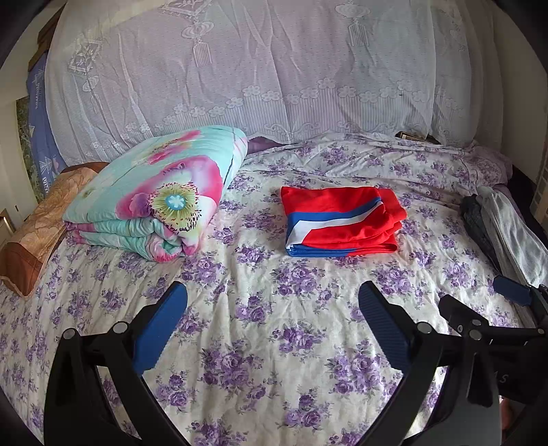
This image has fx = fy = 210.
How far off is the surface at (348, 340) from whoever took this picture? -> It's 23.1cm away.
Is the surface at (154, 344) more remote from the camera than the surface at (100, 150)? -> No.
How far is the surface at (360, 237) from where the picture was taken? -> Estimated at 33.1cm.
Could you tell me how far apart the surface at (336, 74) and the surface at (120, 227) really are? -> Somewhere around 63.8cm.
Which lies at the greater depth: the surface at (336, 74) or the surface at (120, 227)? -> That would be the surface at (336, 74).
depth from camera for the surface at (170, 353) -> Maybe 20.9cm.
